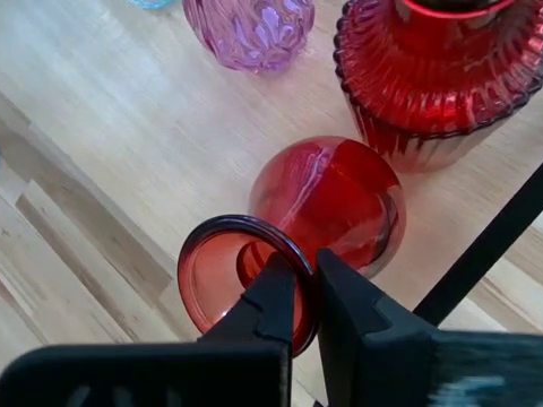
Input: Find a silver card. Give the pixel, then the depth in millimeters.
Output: Not in the image.
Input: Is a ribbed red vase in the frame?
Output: Yes.
